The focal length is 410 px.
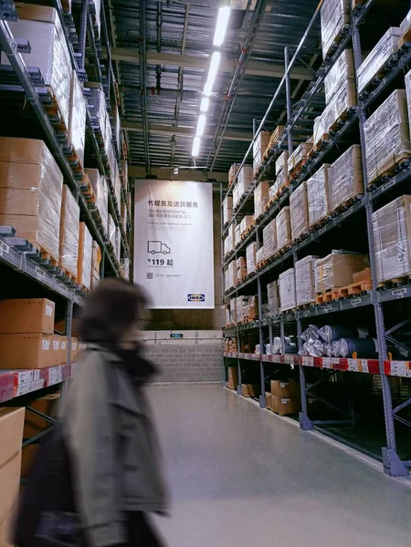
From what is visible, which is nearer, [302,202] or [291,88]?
[302,202]

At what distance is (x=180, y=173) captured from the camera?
1548 cm

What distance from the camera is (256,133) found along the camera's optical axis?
10.1 m

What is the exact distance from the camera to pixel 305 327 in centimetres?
805

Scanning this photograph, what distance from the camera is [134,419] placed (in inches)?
52.2

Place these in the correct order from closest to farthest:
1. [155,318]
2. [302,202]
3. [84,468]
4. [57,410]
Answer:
[84,468], [57,410], [302,202], [155,318]

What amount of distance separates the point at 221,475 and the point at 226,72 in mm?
9228

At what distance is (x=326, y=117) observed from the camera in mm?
5641

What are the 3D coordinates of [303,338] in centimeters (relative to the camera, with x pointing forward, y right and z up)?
(658, 156, -104)

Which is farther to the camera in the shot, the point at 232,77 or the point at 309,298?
the point at 232,77

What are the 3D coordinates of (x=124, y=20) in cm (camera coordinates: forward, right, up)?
(896, -175, 548)

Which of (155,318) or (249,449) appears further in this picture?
(155,318)

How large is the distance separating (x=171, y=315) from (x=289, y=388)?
7539 millimetres

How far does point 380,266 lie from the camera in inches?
168

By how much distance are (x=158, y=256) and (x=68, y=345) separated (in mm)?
9404

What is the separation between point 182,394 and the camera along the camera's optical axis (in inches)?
429

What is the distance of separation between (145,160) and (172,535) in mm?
13489

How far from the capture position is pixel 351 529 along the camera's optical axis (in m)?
2.70

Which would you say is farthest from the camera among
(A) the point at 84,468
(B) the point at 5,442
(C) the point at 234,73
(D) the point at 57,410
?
(C) the point at 234,73

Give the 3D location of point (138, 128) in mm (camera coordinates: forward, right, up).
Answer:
(12391, -2006, 4354)

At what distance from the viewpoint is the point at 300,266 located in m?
6.60

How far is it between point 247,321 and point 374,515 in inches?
285

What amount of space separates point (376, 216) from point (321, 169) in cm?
164
